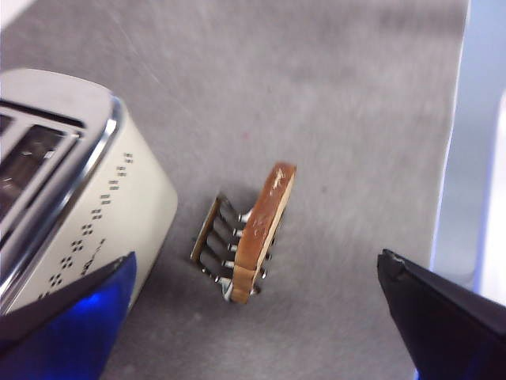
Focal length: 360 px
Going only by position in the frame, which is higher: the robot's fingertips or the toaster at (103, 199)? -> the toaster at (103, 199)
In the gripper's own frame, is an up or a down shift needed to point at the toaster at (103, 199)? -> down
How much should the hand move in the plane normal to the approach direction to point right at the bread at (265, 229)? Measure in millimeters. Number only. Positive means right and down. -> 5, 50
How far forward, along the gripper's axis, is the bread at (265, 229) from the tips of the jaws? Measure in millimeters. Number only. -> 127
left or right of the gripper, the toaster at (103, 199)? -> left
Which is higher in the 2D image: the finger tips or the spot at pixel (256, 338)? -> the finger tips
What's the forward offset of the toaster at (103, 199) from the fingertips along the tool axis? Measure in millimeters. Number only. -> 150
